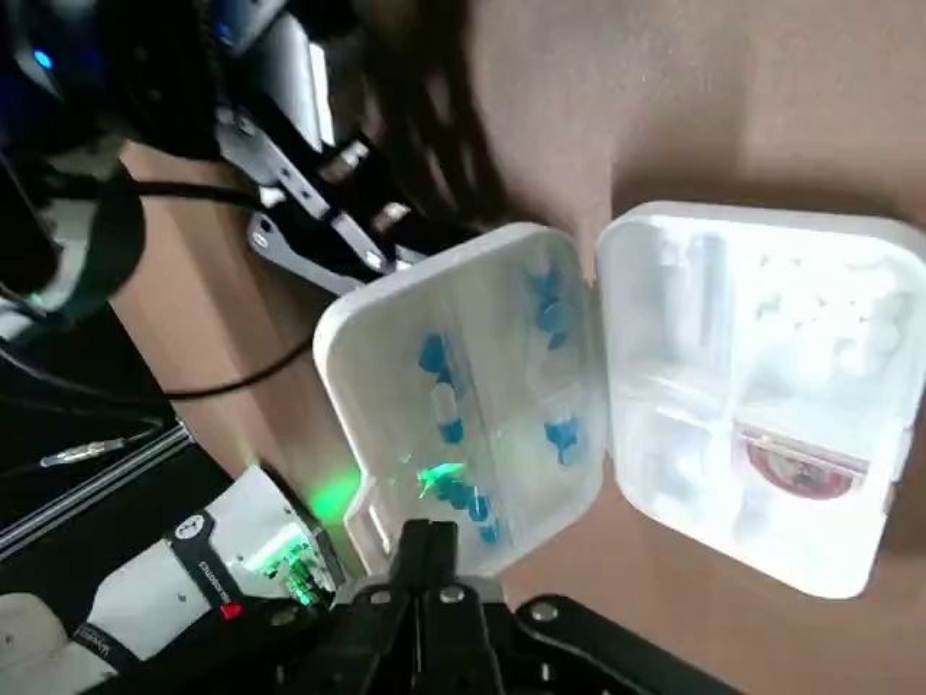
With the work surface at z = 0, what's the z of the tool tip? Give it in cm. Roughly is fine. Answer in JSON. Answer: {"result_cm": 9}
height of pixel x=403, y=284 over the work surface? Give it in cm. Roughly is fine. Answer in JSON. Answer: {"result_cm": 6}
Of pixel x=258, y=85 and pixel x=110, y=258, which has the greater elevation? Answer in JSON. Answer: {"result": "pixel x=110, y=258"}
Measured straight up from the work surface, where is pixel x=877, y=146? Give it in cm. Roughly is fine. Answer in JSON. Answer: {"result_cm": 0}
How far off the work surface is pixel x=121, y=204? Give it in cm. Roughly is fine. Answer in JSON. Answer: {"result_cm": 9}
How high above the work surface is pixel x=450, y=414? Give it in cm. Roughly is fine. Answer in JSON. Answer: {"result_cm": 6}
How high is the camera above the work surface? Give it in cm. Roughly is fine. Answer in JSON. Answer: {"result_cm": 14}
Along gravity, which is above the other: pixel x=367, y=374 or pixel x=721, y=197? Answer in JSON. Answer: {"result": "pixel x=367, y=374"}
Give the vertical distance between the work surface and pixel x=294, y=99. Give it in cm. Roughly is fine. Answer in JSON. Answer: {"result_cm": 5}
